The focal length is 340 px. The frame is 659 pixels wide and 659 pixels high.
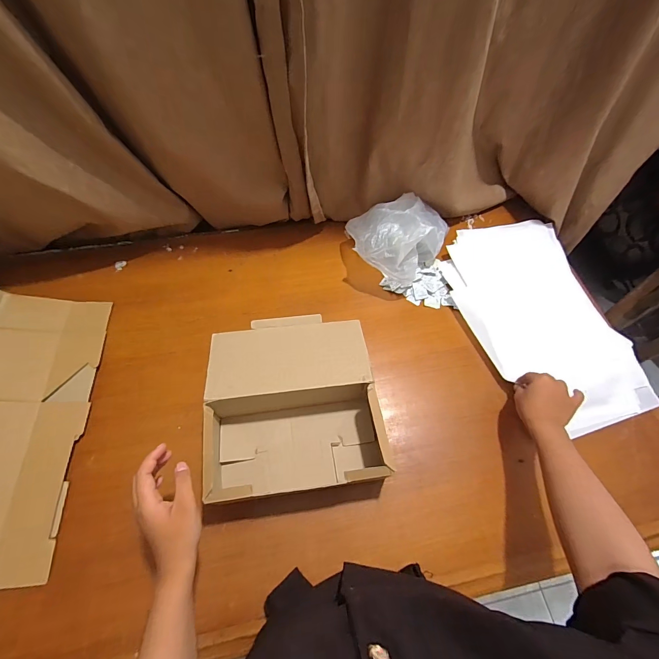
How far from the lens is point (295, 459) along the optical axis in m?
0.572

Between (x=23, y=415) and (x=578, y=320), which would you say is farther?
(x=578, y=320)

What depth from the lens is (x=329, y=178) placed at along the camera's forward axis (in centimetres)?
69.9

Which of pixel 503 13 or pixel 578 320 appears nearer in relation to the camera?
pixel 503 13

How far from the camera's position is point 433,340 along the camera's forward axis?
665 mm

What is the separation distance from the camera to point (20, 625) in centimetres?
45.4

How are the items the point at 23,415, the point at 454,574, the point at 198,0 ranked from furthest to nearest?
the point at 23,415 > the point at 454,574 > the point at 198,0

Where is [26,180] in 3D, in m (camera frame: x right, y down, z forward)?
(-0.495, -0.243, 0.551)

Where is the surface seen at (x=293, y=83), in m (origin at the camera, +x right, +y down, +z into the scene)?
(-0.052, -0.355, 0.487)

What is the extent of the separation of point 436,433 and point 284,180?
56.0 centimetres

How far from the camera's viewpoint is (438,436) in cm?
58.8

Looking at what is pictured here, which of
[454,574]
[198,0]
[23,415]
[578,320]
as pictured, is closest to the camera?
[198,0]

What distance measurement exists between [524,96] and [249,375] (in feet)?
2.370

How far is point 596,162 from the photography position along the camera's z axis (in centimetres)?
65.5

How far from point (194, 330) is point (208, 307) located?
5.8cm

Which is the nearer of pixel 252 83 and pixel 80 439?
pixel 252 83

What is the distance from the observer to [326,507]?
1.759 feet

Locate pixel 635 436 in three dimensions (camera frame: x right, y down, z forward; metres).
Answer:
(0.540, 0.188, 0.595)

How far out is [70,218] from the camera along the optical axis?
25.70 inches

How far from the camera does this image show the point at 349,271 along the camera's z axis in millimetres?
758

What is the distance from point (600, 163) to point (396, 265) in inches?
17.30

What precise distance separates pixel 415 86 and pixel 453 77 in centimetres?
5.4

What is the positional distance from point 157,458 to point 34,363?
0.397m
